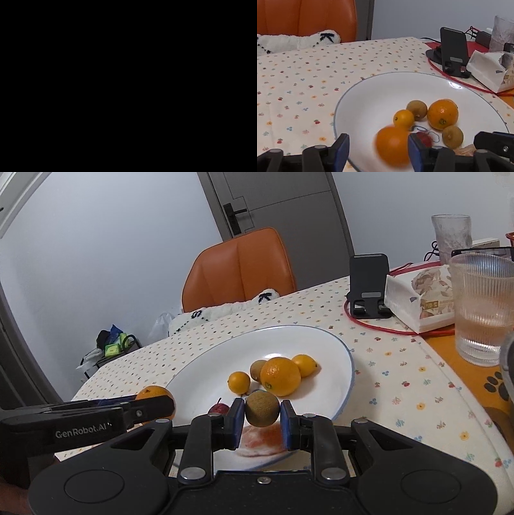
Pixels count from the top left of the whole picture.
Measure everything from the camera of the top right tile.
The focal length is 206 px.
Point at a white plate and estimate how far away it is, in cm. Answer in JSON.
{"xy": [370, 98], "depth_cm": 26.6}
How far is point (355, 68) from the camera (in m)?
0.376
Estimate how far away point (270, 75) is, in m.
0.335
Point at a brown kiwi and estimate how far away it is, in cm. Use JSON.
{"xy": [416, 110], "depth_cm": 25.3}
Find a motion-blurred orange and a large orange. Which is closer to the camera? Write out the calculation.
Motion-blurred orange: pixel (393, 149), depth: about 19.2 cm
Large orange: pixel (442, 113), depth: about 23.6 cm
Depths: 19.2 < 23.6
Closer to the camera: motion-blurred orange
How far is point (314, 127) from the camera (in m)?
0.244
